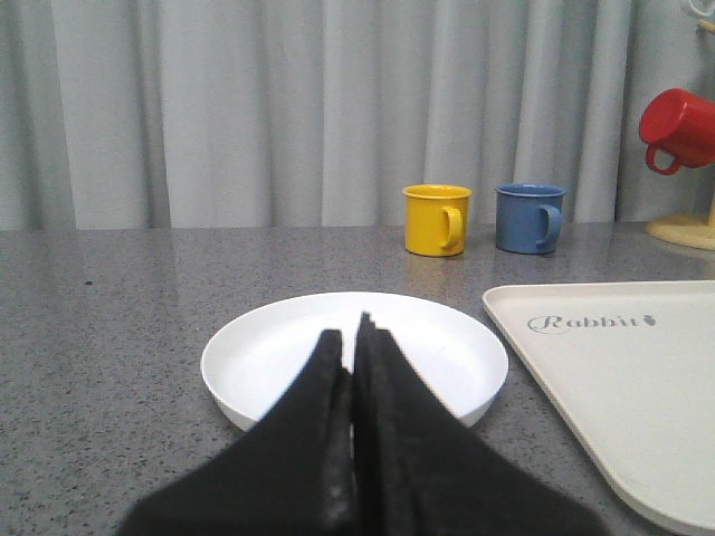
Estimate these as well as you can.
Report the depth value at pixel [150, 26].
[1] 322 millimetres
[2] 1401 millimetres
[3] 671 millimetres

3

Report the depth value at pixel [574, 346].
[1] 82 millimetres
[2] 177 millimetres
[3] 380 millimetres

3

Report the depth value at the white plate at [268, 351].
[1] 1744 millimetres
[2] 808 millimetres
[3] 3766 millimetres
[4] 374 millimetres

4

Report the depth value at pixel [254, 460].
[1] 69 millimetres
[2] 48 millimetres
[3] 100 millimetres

1

